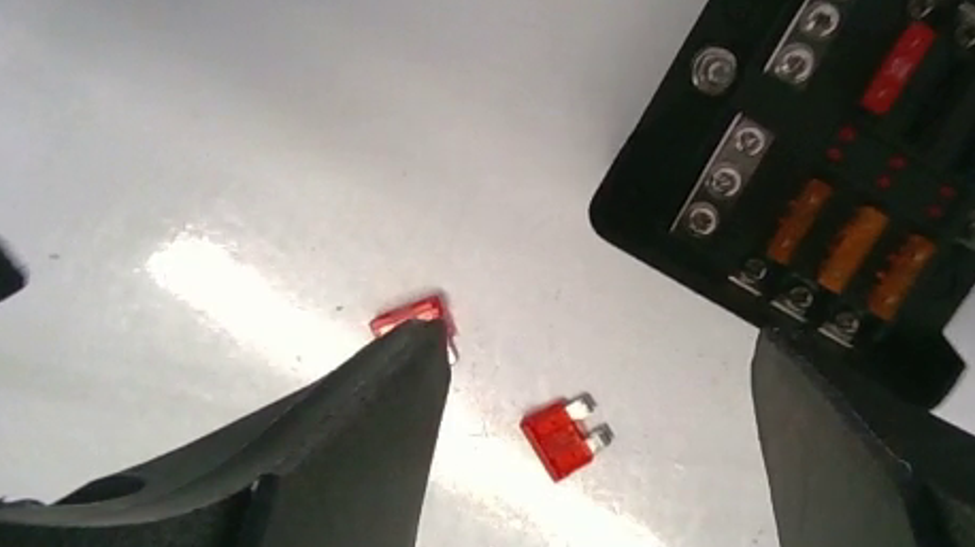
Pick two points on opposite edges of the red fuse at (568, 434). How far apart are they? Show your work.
Real size ≈ 1.8 cm
Endpoints: (551, 405), (586, 463)
Apparent size = √((586 - 551)² + (463 - 405)²) = 68 px
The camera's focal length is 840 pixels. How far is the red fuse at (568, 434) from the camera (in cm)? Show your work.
Distance = focal length × real size / apparent size = 840 × 1.8 / 68 = 22.2 cm
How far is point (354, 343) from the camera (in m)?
0.22
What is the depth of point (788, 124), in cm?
18.1
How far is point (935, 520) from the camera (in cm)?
6.9
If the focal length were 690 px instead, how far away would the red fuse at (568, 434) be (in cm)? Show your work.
Distance = focal length × real size / apparent size = 690 × 1.8 / 68 = 18.3 cm
